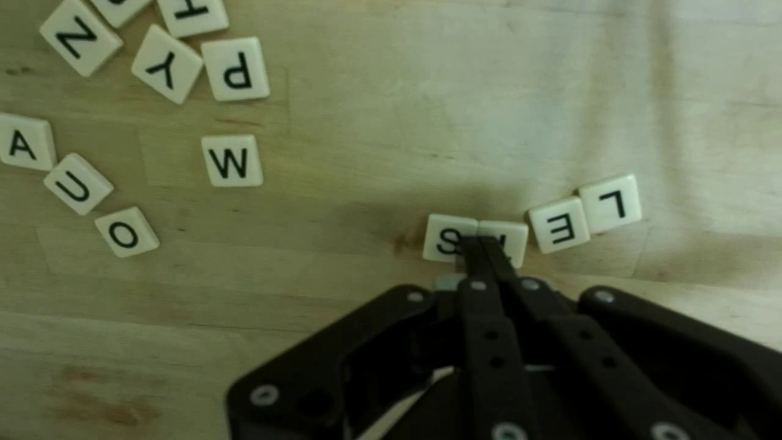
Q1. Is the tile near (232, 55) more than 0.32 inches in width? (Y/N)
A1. Y

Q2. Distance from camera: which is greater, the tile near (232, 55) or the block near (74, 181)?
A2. block

